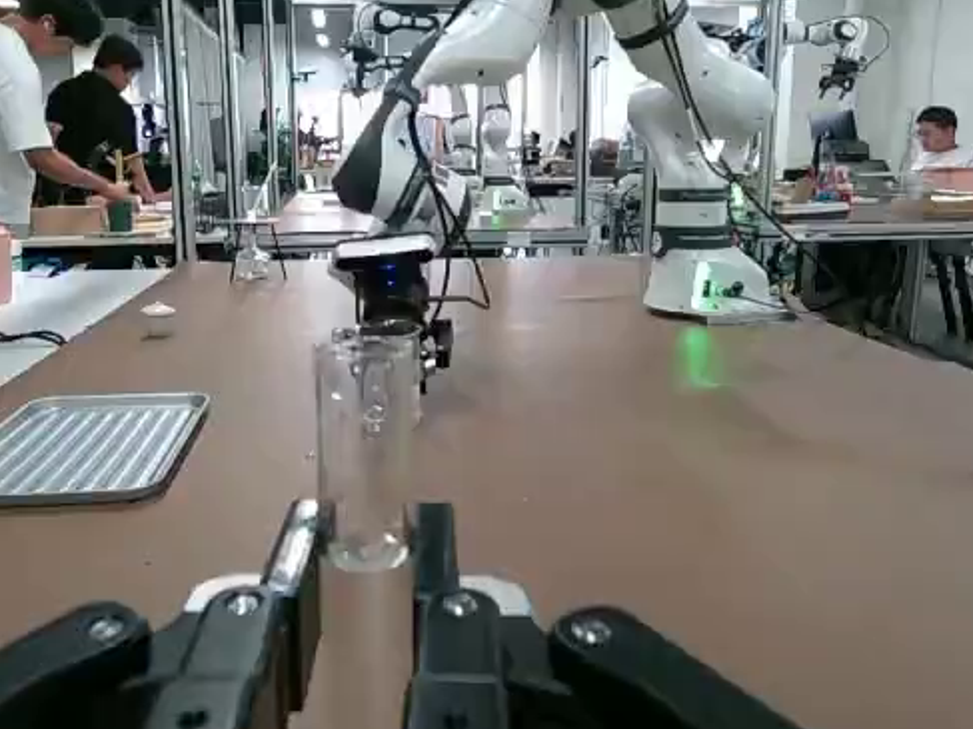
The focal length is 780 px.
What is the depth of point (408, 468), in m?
0.14
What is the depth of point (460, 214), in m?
1.00
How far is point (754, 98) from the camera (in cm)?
115.8
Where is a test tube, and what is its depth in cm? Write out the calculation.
Location: (364, 374)
Edge pixels: (366, 336), (366, 570)
Apparent span = 570 - 336 = 234 px
Physical span ~ 4.4 cm
Depth = focal length * physical span / apparent span = 780 * 4.4 / 234 = 14.7 cm
